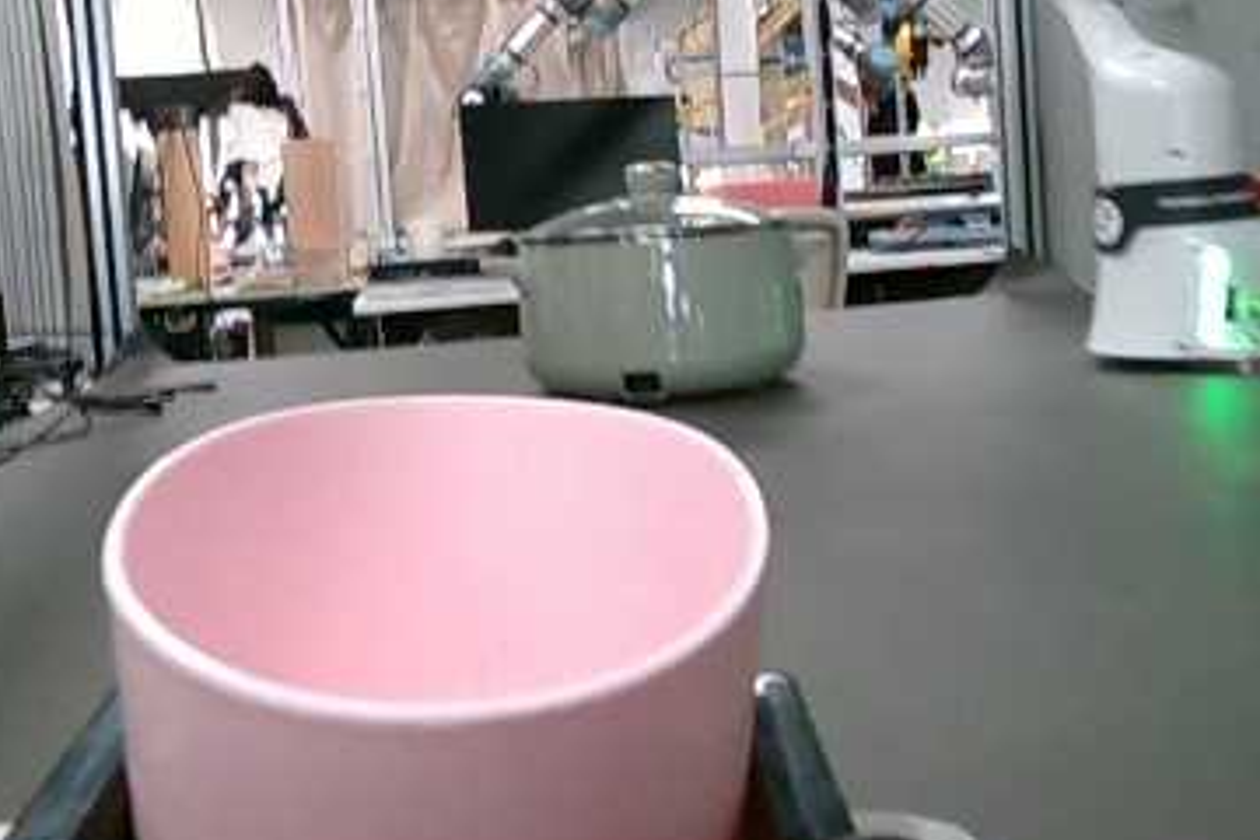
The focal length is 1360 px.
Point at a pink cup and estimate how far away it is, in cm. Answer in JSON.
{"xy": [439, 635], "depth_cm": 15.9}
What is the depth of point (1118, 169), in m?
1.079
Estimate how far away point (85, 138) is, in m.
1.692
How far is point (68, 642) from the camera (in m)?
0.578
